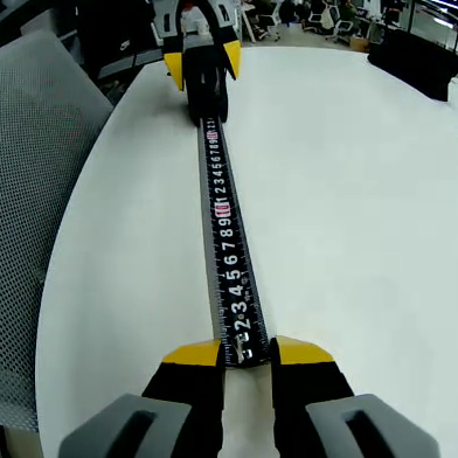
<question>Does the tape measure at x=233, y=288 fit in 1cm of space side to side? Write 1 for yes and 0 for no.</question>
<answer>0</answer>
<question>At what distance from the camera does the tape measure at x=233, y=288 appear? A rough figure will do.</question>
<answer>0.14m.</answer>
